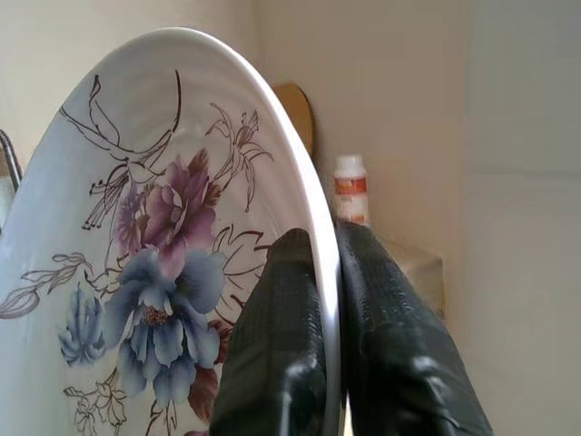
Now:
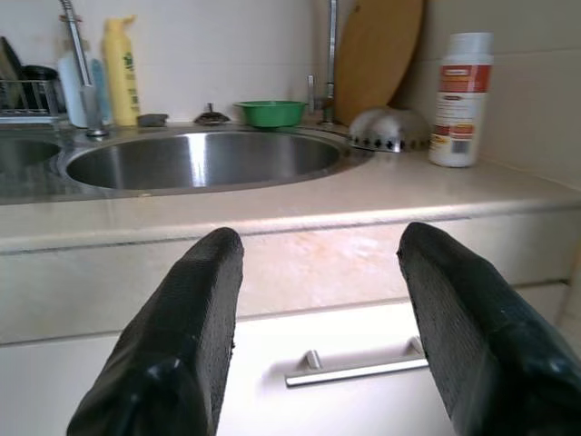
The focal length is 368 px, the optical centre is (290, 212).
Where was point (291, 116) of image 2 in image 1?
hidden
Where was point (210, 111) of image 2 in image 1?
hidden
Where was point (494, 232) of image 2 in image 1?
hidden
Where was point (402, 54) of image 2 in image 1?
hidden
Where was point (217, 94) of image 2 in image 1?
hidden
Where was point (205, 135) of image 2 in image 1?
hidden
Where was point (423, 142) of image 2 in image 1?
hidden
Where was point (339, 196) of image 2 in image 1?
hidden
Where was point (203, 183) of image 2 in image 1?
hidden
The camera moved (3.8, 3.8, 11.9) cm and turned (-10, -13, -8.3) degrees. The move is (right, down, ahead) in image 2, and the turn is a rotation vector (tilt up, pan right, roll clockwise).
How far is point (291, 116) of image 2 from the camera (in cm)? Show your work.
Match in image 1: hidden, so can't triangulate
Depth ≈ 71.6 cm
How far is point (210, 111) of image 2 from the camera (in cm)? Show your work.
Match in image 1: hidden, so can't triangulate
Depth ≈ 77.0 cm
